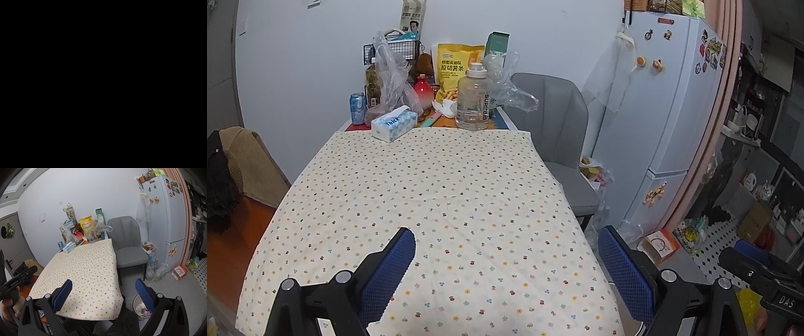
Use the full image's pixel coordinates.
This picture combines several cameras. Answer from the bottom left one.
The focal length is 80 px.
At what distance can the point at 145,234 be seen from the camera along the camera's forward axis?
125.4 centimetres

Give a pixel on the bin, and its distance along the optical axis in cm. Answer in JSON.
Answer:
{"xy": [136, 299], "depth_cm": 55.6}

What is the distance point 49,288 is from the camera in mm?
403

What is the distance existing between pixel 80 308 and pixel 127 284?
39.75 inches

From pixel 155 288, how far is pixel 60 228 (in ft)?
5.475

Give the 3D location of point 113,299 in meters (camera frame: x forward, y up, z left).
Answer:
(0.287, -0.172, -0.039)

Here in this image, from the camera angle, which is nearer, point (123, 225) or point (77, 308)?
point (77, 308)

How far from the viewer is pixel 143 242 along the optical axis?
1.275 meters

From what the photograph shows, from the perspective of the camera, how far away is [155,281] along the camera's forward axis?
98.2cm

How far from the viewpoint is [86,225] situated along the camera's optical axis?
0.759m

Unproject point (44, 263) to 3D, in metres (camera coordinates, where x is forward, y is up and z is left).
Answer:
(1.591, -0.160, 1.489)

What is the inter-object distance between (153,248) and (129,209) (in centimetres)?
74.7

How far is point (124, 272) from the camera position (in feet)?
4.445

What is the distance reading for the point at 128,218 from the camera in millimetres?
1062

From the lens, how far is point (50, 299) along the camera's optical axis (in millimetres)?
60

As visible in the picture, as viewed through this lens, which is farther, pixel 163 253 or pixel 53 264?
pixel 163 253

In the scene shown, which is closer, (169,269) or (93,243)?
(93,243)

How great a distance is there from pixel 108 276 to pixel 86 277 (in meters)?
0.127
